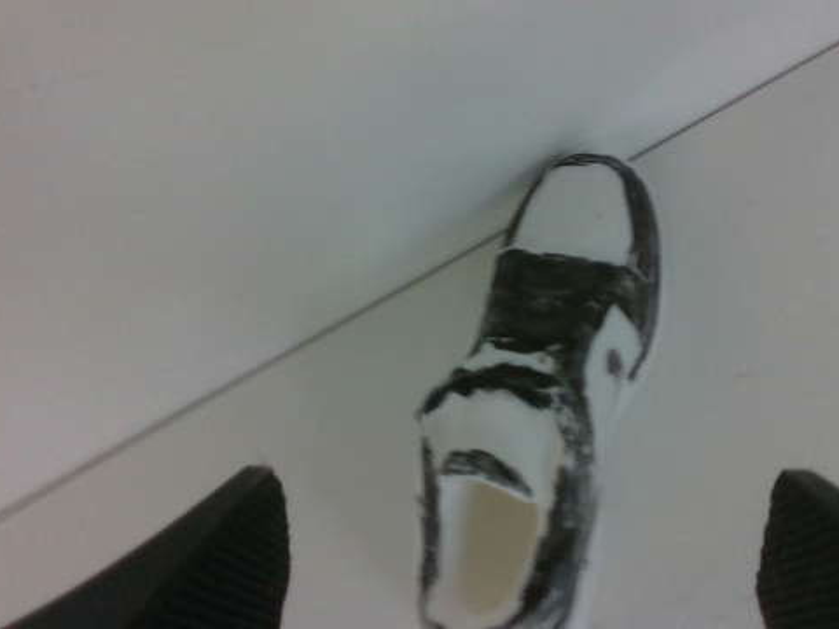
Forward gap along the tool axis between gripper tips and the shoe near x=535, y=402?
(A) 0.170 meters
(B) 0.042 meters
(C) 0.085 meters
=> C
